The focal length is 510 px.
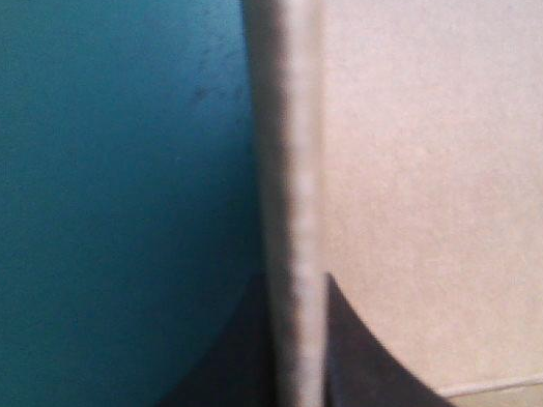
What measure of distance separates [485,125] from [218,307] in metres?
0.147

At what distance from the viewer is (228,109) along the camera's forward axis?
0.739 feet

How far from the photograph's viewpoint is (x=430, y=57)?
0.219m

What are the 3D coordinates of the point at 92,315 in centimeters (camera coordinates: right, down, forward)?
(-8.1, 5.0, 23.9)

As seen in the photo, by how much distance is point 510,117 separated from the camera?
0.226m

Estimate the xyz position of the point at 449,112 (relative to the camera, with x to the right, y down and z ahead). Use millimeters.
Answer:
(79, -41, 224)

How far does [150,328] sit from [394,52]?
166 mm

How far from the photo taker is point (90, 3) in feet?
0.713

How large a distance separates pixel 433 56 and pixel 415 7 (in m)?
0.022

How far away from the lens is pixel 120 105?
0.736 ft

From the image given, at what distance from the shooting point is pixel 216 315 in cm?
24.1

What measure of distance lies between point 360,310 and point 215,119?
0.363 feet

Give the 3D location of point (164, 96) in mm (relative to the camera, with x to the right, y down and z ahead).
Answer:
(-47, -47, 224)

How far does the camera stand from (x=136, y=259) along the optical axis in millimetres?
236

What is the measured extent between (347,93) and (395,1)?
43 mm

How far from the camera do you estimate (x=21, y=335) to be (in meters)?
0.240

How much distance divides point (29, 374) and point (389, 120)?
19.9 centimetres

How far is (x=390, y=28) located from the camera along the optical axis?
0.710ft
